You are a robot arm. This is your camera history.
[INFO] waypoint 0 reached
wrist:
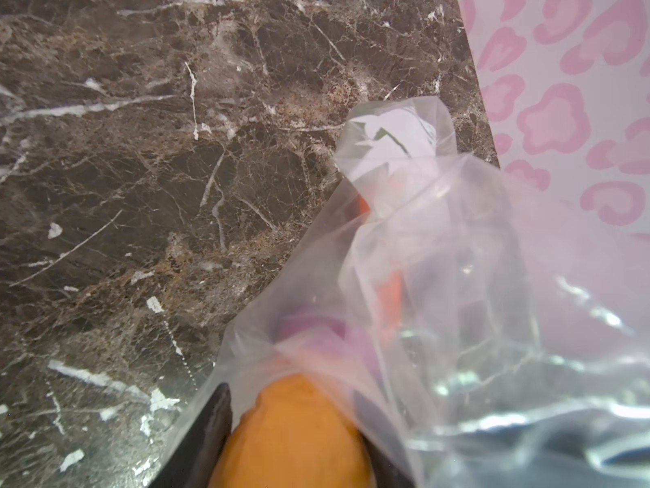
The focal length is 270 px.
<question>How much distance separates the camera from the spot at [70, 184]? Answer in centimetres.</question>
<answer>14.6 centimeters</answer>
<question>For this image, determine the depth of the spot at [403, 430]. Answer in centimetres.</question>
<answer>9.0 centimeters</answer>
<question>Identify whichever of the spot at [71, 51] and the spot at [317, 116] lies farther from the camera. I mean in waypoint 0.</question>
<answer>The spot at [317, 116]</answer>
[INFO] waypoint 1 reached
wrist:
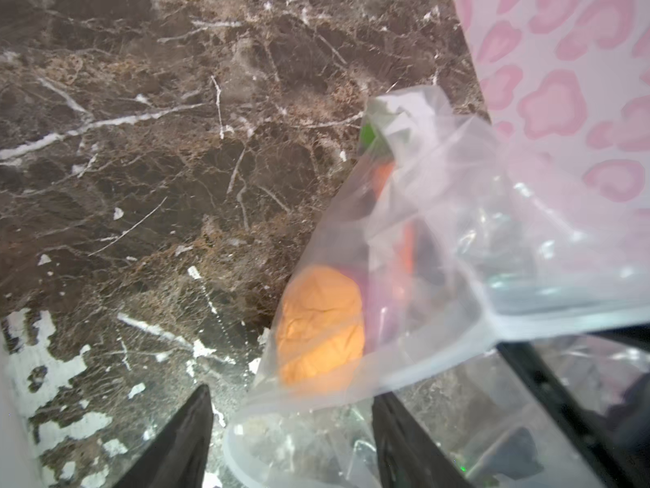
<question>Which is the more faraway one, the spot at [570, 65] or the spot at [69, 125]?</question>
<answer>The spot at [570, 65]</answer>
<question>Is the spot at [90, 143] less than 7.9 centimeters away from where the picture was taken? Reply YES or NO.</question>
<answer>NO</answer>
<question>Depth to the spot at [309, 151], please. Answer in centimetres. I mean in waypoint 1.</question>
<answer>28.0 centimeters</answer>
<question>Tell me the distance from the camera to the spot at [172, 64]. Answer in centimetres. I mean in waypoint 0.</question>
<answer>18.6 centimeters</answer>
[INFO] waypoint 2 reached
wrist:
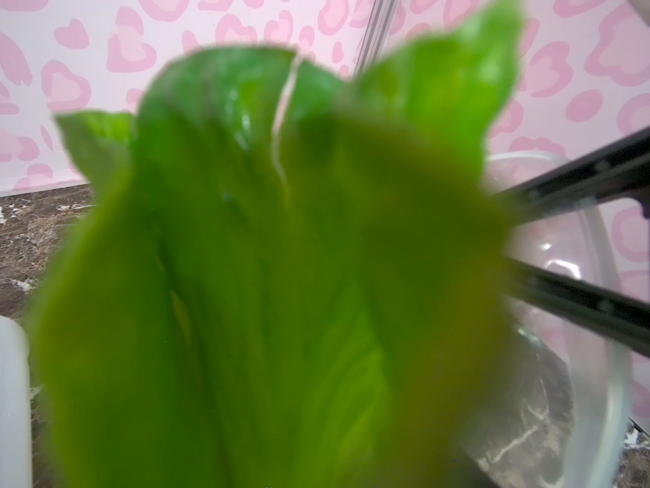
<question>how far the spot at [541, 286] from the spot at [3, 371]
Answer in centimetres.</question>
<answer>28.5 centimeters</answer>
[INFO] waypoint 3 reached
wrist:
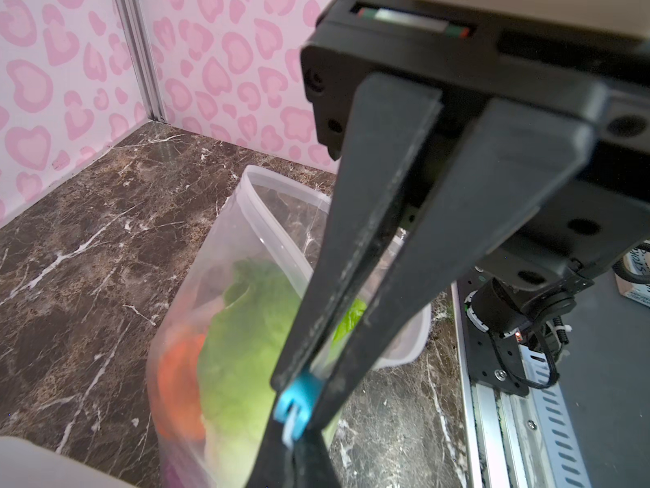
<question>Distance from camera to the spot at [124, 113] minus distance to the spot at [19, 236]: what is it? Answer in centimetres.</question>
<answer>21.5 centimeters</answer>
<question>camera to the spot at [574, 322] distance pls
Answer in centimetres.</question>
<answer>47.7 centimeters</answer>
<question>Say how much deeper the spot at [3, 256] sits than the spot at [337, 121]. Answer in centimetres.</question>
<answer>24.0 centimeters</answer>
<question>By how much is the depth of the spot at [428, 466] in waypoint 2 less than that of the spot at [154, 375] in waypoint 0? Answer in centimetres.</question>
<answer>8.8 centimeters</answer>
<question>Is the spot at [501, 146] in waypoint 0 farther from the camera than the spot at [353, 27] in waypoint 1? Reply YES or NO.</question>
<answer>YES</answer>
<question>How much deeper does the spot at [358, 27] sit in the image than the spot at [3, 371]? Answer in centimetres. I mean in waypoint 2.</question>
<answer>41.9 centimeters</answer>
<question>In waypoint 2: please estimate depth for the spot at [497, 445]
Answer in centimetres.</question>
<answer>32.4 centimeters</answer>
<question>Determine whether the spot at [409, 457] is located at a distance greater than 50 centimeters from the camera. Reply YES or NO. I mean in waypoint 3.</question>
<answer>NO</answer>
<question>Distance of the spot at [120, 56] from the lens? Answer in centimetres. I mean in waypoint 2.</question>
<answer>36.5 centimeters</answer>
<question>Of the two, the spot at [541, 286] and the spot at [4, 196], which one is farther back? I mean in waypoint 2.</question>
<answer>The spot at [4, 196]</answer>
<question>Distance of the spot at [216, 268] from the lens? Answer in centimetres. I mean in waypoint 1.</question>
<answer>21.8 centimeters</answer>
